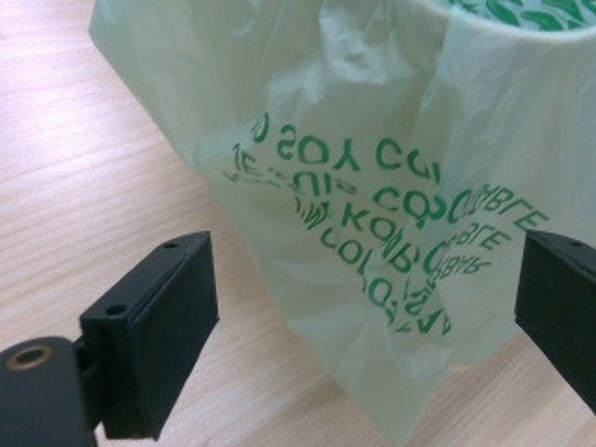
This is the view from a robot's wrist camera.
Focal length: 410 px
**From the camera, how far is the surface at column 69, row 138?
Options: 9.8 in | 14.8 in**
9.8 in

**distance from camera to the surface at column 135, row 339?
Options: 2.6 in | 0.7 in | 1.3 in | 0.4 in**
2.6 in

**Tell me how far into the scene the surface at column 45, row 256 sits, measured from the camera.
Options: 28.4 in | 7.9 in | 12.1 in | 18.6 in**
7.9 in

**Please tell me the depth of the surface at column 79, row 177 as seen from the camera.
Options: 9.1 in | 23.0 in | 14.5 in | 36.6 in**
9.1 in

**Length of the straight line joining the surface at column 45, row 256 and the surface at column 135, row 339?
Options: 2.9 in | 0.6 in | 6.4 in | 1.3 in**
6.4 in

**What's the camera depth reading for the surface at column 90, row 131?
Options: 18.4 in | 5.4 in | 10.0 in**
10.0 in

